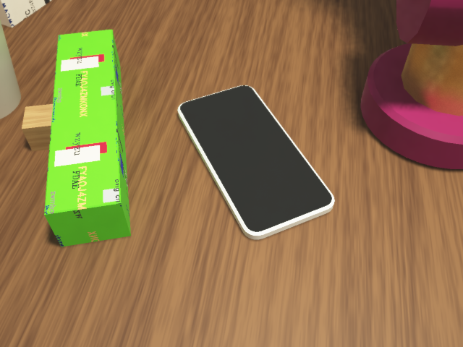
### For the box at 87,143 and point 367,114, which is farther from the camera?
point 367,114

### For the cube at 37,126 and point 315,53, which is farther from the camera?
point 315,53

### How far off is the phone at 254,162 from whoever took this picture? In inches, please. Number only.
14.2

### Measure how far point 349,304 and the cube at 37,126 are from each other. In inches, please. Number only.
10.2

